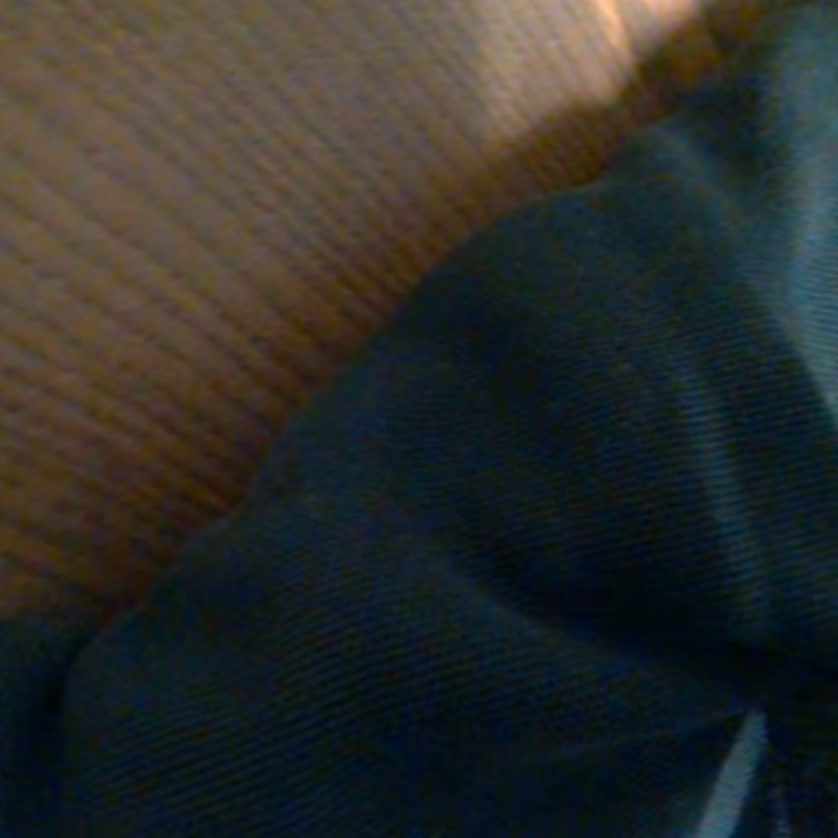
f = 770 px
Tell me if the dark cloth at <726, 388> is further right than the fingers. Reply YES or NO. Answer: YES
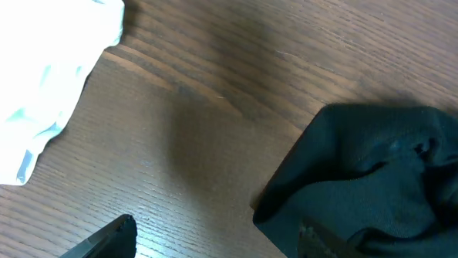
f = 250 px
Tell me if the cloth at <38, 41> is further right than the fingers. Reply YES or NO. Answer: NO
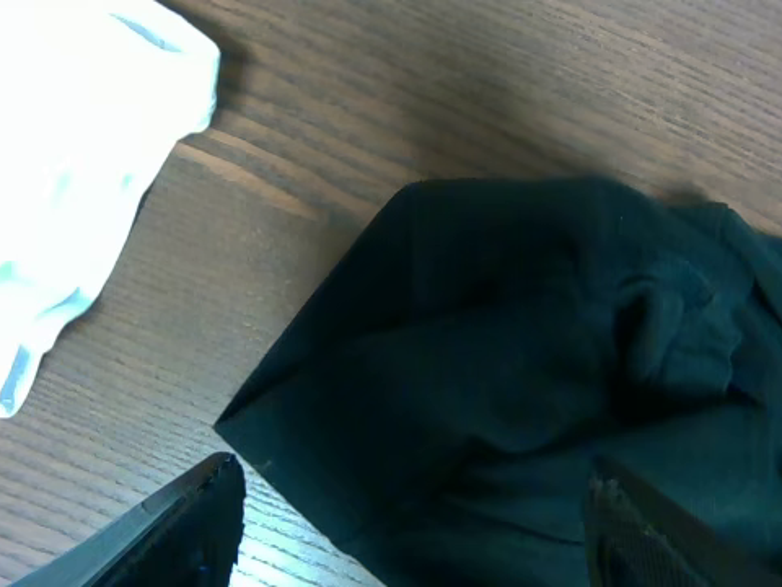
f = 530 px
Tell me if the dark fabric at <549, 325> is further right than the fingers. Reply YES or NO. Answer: YES
